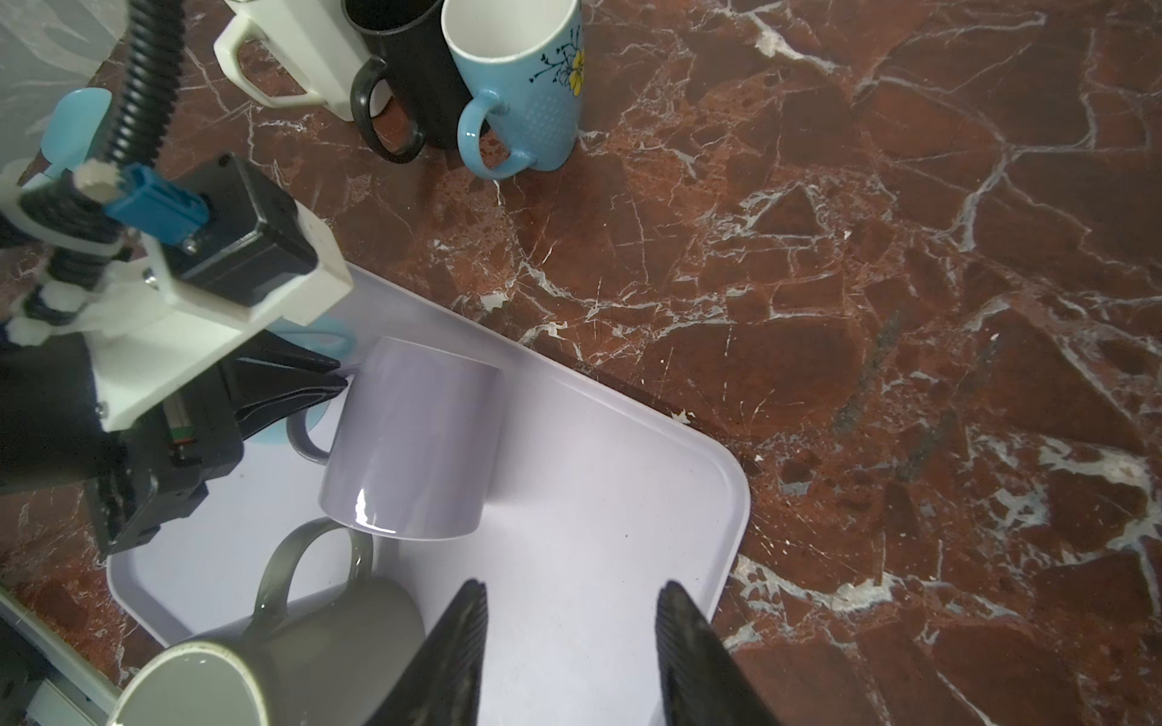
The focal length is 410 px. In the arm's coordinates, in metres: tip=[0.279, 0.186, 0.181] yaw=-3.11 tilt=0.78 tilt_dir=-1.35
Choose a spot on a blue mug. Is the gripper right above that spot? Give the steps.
Blue mug: at (534, 106)
Spot straight below the gripper: (610, 535)
Gap right in the image ≈ -0.034 m
Gap up in the image ≈ 0.245 m
Image right, in the arm's axes = (cos(yaw), sin(yaw)) = (cos(-3.11), sin(-3.11)) = (-1.000, -0.032)
Image up, in the arm's axes = (-sin(yaw), cos(yaw)) = (0.032, -1.000)
Move = gap right * image right + gap up * image up = -0.034 * (-1.000, -0.032) + 0.245 * (0.032, -1.000) = (0.042, -0.244) m
Target = tip + move = (0.279, 0.186) + (0.042, -0.244) = (0.321, -0.058) m
Distance to move = sqrt(0.042^2 + (-0.244)^2) = 0.248 m
Lined up (within 0.02 m)? 0.248 >= 0.02, so no
